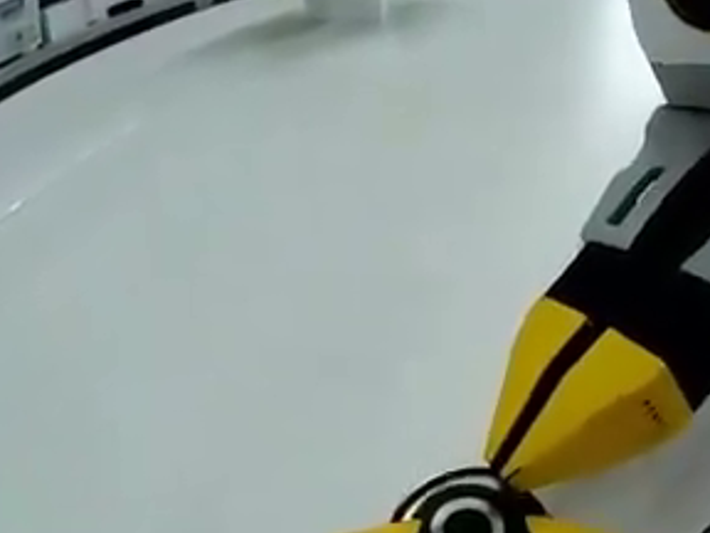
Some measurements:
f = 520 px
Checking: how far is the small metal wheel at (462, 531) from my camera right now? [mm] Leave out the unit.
123
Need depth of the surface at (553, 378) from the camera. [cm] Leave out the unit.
12.3
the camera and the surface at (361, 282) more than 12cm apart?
yes
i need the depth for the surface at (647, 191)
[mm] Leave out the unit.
139
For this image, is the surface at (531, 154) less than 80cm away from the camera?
yes
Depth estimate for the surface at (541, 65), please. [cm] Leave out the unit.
48.0
